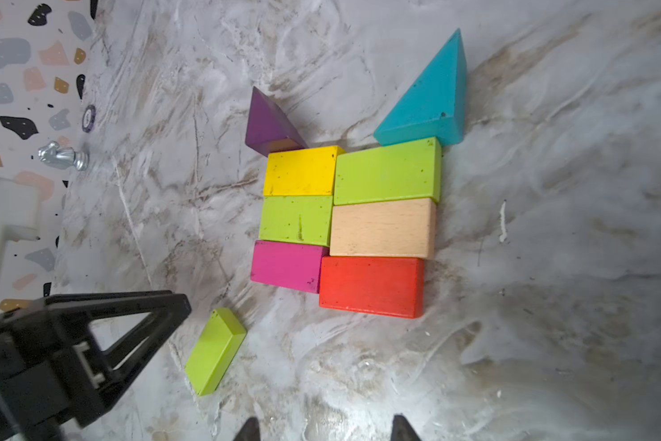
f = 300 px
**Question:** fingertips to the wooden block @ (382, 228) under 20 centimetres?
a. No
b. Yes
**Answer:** b

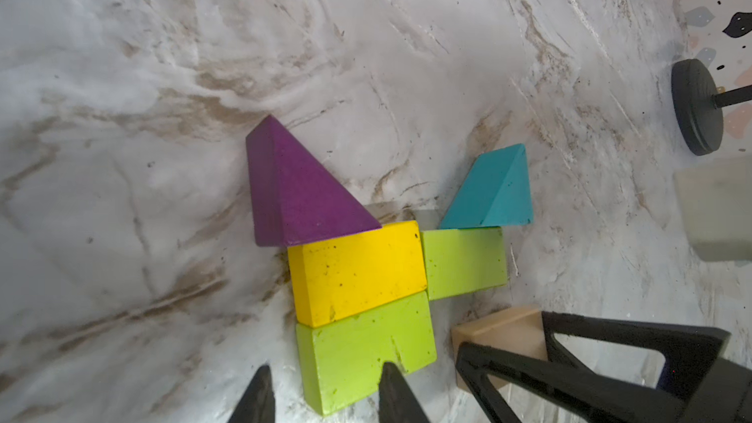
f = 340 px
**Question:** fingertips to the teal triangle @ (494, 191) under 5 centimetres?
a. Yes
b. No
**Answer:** b

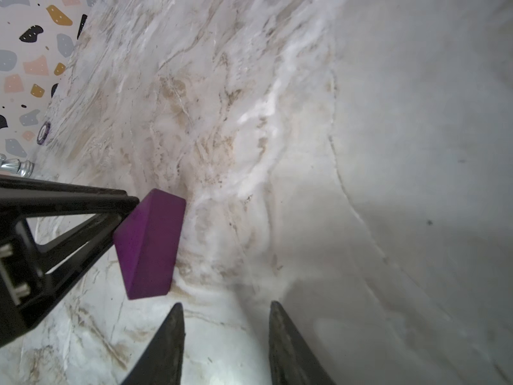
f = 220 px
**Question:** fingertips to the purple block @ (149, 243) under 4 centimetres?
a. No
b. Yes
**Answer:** a

